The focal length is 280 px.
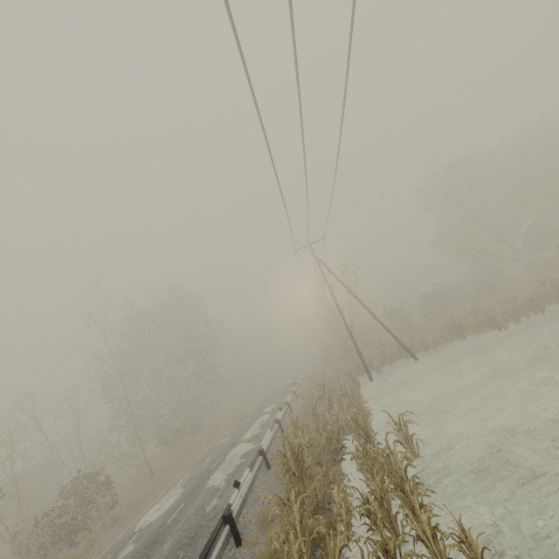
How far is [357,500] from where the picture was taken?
8938 millimetres

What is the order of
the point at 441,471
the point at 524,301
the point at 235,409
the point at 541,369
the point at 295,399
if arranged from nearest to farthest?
the point at 441,471
the point at 541,369
the point at 524,301
the point at 295,399
the point at 235,409

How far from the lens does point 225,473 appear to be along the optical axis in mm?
14812

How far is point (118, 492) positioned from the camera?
2294 centimetres

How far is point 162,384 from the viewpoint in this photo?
30.6 meters

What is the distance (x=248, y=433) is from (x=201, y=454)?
4.84 meters

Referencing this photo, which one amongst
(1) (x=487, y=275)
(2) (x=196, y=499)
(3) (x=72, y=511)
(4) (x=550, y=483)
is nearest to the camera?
(4) (x=550, y=483)

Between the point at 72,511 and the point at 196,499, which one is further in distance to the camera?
the point at 72,511

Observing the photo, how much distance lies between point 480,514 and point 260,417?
2177 centimetres

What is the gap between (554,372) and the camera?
10836 mm

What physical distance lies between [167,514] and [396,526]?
38.1 feet

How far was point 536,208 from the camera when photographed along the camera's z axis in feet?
107

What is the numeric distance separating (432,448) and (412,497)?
4.48 meters

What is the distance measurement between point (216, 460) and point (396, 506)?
45.2ft

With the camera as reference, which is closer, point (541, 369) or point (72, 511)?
point (541, 369)

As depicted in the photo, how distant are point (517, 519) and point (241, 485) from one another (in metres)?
8.46

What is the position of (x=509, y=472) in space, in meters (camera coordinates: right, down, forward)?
(5.96, 4.99, 7.24)

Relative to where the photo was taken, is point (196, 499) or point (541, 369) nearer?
point (541, 369)

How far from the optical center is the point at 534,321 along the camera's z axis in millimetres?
17203

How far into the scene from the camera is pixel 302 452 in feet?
30.0

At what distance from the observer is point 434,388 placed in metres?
15.0

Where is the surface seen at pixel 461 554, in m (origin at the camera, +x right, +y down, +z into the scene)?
(3.74, 5.64, 5.74)

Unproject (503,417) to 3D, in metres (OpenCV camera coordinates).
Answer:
(7.75, 4.76, 9.67)
